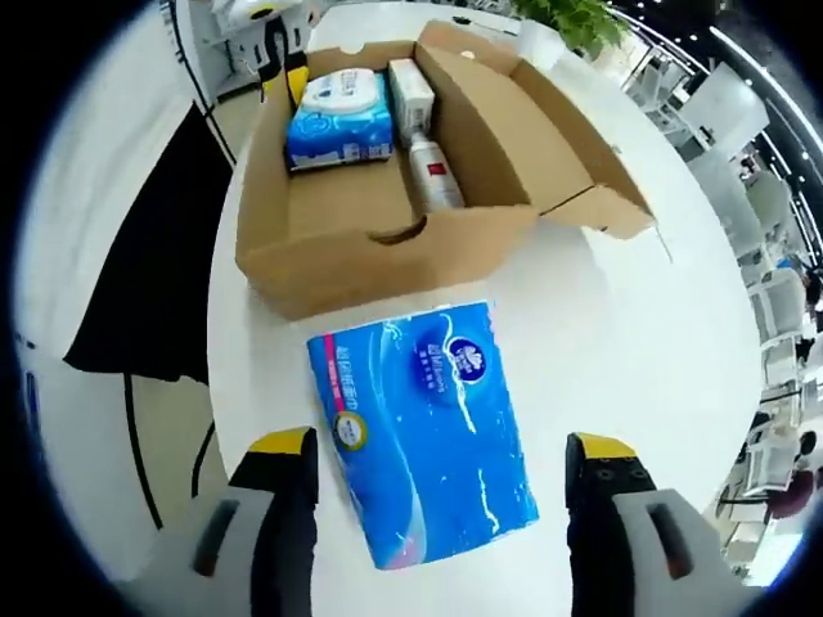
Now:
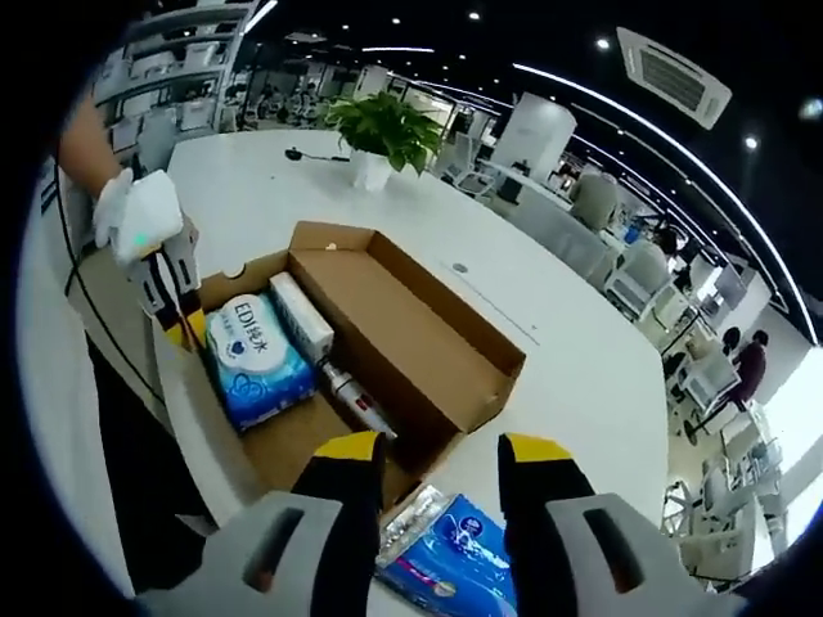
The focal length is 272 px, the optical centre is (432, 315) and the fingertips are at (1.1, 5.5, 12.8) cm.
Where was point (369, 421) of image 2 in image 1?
[430, 185]
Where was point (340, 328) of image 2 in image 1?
[441, 95]
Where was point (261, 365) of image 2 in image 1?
[340, 104]
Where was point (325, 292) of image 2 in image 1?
[443, 70]
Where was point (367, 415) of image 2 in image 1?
[431, 180]
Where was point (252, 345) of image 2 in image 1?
[341, 92]
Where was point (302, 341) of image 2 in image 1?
[398, 105]
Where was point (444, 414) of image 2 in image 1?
[522, 186]
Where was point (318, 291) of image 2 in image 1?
[436, 71]
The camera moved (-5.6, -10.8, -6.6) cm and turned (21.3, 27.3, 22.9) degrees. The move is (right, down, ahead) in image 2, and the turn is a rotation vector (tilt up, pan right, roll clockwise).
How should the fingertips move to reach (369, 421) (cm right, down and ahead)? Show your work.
In image 1: (430, 185)
Lens distortion: small
Corrected for the turn = (430, 185) rotated by (-21.3, -27.3, -22.9) degrees = (263, 322)
Disparity in x = 263 - 369 = -106 px
Pixels from centre = 263 - 432 = -169 px
Depth = (focal length × move right - pixels from centre × move ahead) / disparity = (272 × (-5.6) - (-169) × (-6.6)) / (-106) = (-1523.2 - 1115.4) / (-106) = -2638.6 / (-106) = 24.9 cm
Right of the camera ≈ -6.2 cm
Down from the camera ≈ 10.5 cm
Offset = (right, down, depth) - fingertips = (-6.2, 10.5, 24.9) - (1.1, 5.5, 12.8) = (-7.3, 5.0, 12.1) cm
If I closed now, would that point be between the fingertips? no
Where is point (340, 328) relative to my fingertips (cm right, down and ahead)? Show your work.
In image 1: (441, 95)
Lens distortion: too large to triangulate
Estimated depth ≈ 27.4 cm
Right of the camera ≈ -9.7 cm
Down from the camera ≈ 1.4 cm
Offset = (right, down, depth) - fingertips = (-9.7, 1.4, 27.4) - (1.1, 5.5, 12.8) = (-10.8, -4.1, 14.6) cm
If I closed now, would that point be between the fingertips? no
